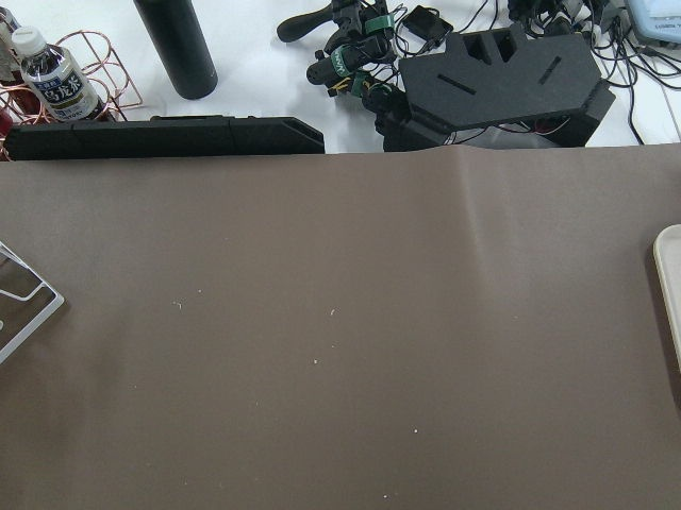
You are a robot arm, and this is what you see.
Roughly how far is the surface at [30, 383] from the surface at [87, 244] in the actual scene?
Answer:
0.159 meters.
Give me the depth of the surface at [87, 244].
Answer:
0.567 meters.
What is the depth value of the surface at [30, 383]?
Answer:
0.504 meters.
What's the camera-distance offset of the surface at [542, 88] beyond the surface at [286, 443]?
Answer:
0.127 meters.
